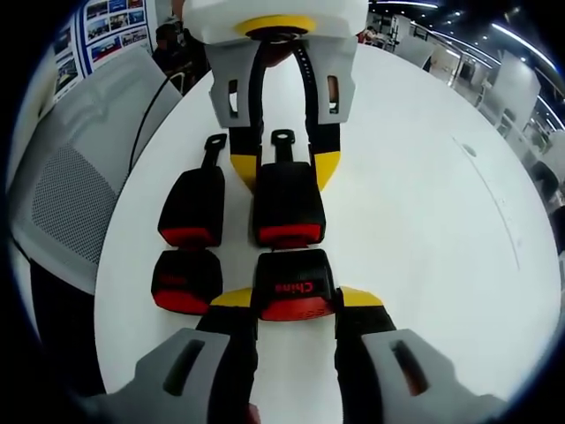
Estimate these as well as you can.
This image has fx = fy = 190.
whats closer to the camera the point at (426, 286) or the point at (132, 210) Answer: The point at (426, 286).
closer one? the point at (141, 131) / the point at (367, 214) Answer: The point at (367, 214).
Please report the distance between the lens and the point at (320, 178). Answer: 14.7 centimetres.
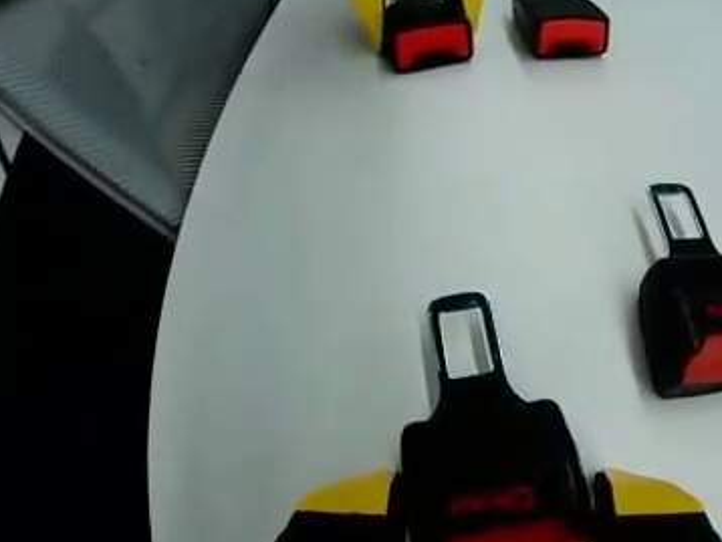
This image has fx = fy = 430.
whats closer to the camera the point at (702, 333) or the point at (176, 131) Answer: The point at (702, 333).
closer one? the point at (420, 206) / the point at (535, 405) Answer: The point at (535, 405).
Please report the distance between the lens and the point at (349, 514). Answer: 8.5 centimetres.
